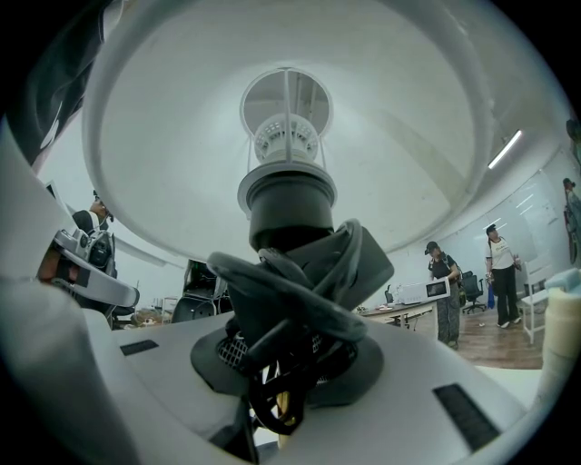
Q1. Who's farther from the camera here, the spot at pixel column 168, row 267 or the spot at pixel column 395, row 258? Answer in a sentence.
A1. The farther one is the spot at pixel column 395, row 258.

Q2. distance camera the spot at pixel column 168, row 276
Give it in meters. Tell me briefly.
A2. Approximately 2.44 meters.

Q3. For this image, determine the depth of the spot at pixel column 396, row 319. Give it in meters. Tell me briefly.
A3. 2.45 meters, roughly.

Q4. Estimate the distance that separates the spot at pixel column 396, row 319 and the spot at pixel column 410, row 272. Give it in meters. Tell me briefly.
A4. Roughly 1.71 meters in a straight line.

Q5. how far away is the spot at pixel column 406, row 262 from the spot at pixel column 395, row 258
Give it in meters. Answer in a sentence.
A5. They're about 0.44 meters apart.

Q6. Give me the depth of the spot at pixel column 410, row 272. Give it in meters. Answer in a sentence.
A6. That's 3.35 meters.

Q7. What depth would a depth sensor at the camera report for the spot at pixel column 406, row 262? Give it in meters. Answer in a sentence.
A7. The camera is 3.51 meters from the spot at pixel column 406, row 262.

